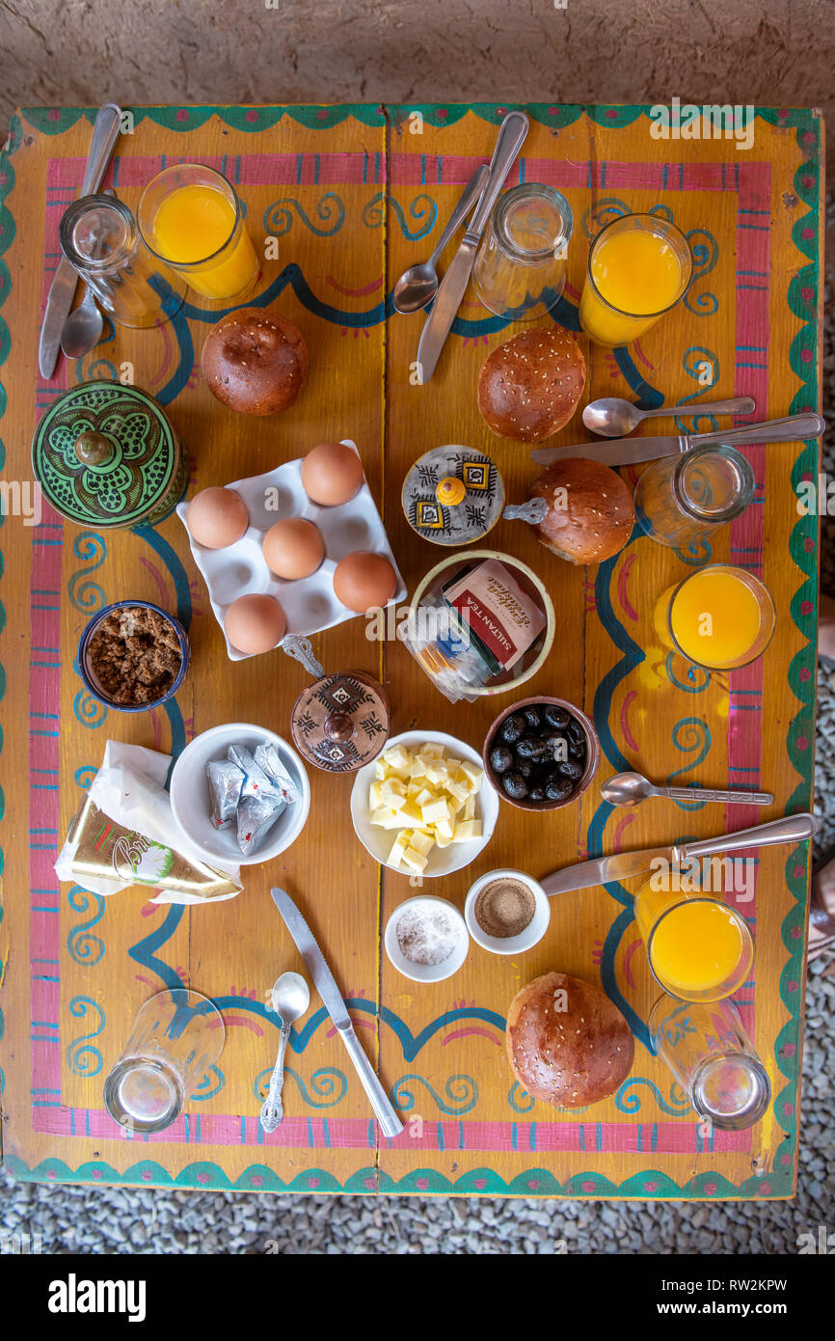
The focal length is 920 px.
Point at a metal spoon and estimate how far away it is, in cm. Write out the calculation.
Pixel: (632, 416)
Endpoints: (583, 419), (755, 404)
Size in pixels = sqrt((755 - 583)^2 + (419 - 404)^2) = 173 px
Real size ≈ 13.1 cm
Distance from the camera = focal length * real size / size in pixels = 920 * 13.1 / 173 = 69.7 cm
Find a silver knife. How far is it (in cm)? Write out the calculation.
Pixel: (686, 442)
Endpoints: (533, 457), (823, 425)
Size in pixels = sqrt((823 - 533)^2 + (457 - 425)^2) = 292 px
Real size ≈ 21.9 cm
Distance from the camera = focal length * real size / size in pixels = 920 * 21.9 / 292 = 69.0 cm
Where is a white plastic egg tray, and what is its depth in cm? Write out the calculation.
Pixel: (253, 562)
Endpoints: (203, 578), (381, 525)
Size in pixels = sqrt((381 - 203)^2 + (578 - 525)^2) = 186 px
Real size ≈ 13.2 cm
Distance from the camera = focal length * real size / size in pixels = 920 * 13.2 / 186 = 65.3 cm
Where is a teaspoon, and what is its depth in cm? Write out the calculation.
Pixel: (645, 789)
Endpoints: (601, 787), (773, 798)
Size in pixels = sqrt((773 - 601)^2 + (798 - 787)^2) = 172 px
Real size ≈ 13.2 cm
Distance from the camera = focal length * real size / size in pixels = 920 * 13.2 / 172 = 70.6 cm
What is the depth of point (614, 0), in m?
0.959
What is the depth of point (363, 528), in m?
0.661
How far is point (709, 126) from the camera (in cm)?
70.3
